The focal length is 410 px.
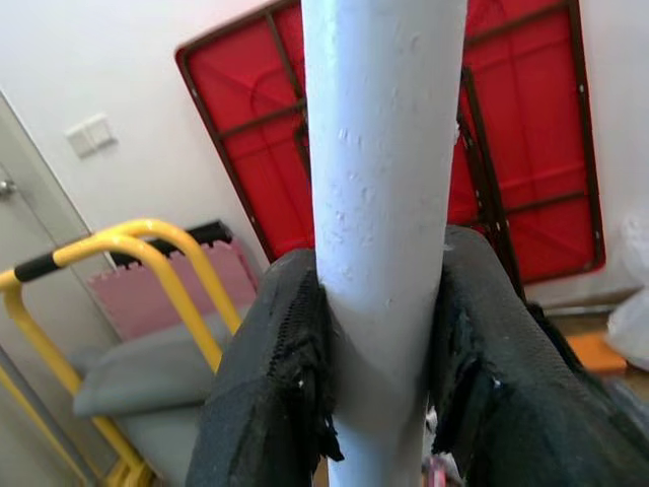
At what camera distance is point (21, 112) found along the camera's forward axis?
3.855ft

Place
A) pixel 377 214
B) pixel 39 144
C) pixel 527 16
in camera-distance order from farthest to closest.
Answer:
1. pixel 39 144
2. pixel 527 16
3. pixel 377 214

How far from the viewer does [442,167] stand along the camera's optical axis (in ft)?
0.206

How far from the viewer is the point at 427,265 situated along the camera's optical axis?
67 mm

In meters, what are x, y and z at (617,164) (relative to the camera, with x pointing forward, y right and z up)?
(0.905, 0.648, 0.165)

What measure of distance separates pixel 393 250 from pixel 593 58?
1033 mm

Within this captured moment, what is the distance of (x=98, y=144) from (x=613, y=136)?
1.307 m

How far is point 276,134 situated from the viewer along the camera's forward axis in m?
0.996

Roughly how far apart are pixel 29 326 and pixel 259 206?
0.626 m

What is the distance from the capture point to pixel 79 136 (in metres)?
1.178

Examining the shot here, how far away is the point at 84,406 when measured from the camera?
104.6 cm

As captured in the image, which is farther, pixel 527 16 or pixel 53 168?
pixel 53 168

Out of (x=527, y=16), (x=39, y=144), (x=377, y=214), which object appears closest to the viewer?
(x=377, y=214)

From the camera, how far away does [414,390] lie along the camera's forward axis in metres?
0.077

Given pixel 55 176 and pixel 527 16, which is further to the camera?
pixel 55 176

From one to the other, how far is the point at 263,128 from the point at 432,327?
97.7 cm

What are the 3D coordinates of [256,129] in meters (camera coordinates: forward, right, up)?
(0.999, -0.164, 0.267)

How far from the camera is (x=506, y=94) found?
0.884 meters

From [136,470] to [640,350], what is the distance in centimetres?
134.1

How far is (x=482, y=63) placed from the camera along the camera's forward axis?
87.4cm

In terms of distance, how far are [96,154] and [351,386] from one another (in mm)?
1329

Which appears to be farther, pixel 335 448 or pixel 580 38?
pixel 580 38

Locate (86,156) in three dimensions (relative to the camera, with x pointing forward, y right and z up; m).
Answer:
(1.201, -0.693, 0.242)
